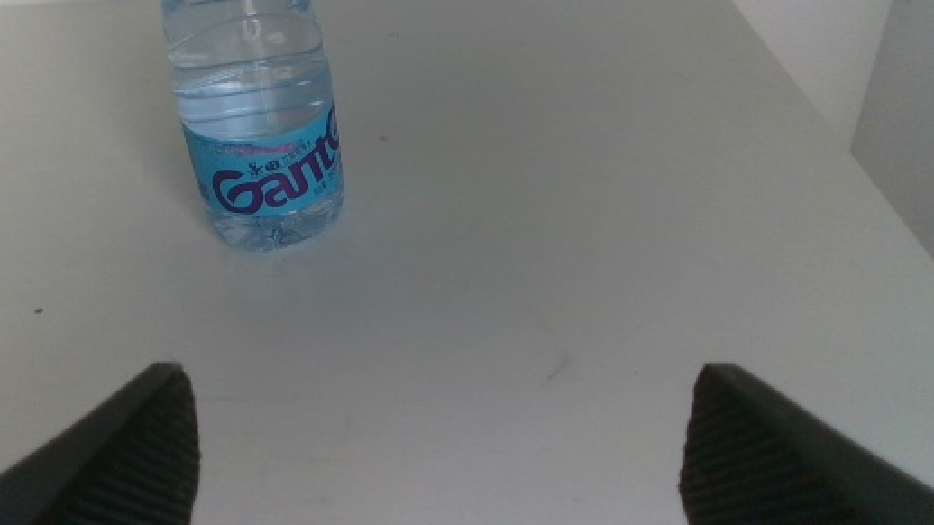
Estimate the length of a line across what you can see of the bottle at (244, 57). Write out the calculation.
True span ≈ 6.2 cm
Edges: (171, 72), (322, 42)
Span in the image = √((322 − 171)² + (72 − 42)²) = 154 px
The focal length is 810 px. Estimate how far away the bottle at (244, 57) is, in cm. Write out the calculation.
Distance = focal length × true span / span in the image = 810 × 6.2 / 154 = 32.6 cm
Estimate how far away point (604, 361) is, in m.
0.299
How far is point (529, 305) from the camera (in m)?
0.327
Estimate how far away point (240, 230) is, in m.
0.351
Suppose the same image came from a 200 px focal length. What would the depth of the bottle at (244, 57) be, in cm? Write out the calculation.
Distance = focal length × true span / span in the image = 200 × 6.2 / 154 = 8.1 cm
